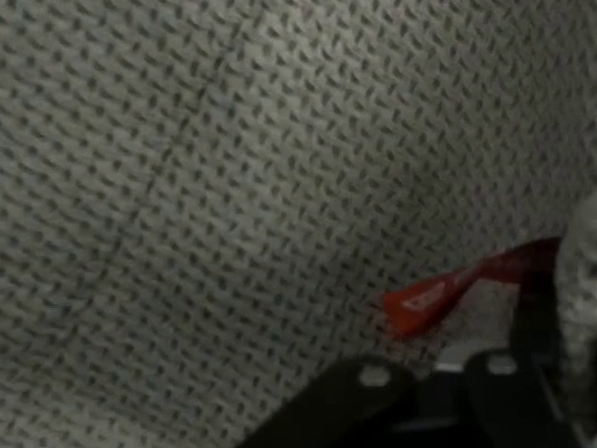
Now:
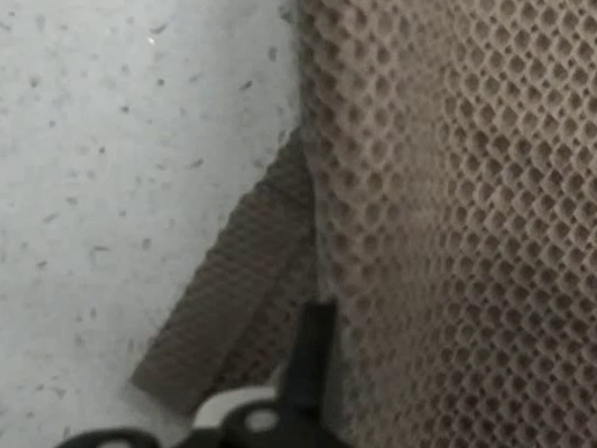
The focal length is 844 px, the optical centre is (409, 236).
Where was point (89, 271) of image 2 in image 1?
out of view
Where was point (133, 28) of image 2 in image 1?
out of view
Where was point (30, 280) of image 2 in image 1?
out of view
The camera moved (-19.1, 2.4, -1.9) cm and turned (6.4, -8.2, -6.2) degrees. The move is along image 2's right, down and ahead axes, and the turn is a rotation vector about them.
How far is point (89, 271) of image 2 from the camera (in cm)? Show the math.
Match in image 1: out of view, so can't triangulate
Estimated depth: about 21.2 cm
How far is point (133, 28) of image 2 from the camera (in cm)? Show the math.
Match in image 1: out of view, so can't triangulate
Estimated depth: about 20.3 cm
